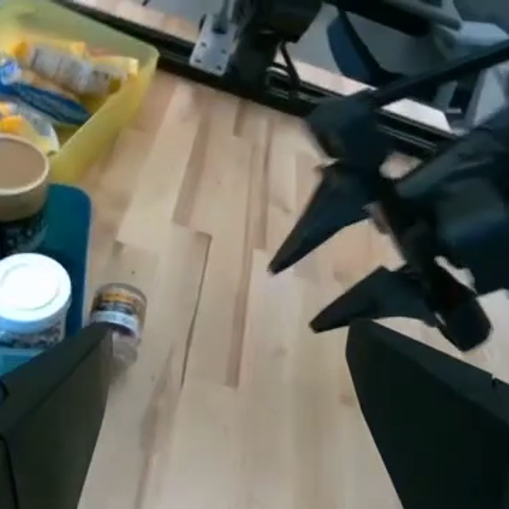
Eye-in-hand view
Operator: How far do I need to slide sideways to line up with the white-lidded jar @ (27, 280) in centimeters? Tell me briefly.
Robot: It comes to 9.8 cm to the left.
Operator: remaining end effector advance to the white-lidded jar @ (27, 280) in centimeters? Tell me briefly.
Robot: Looks like 12.9 cm.
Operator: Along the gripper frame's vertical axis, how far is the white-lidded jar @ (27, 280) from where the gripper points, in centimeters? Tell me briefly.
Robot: Move 3.9 cm down.
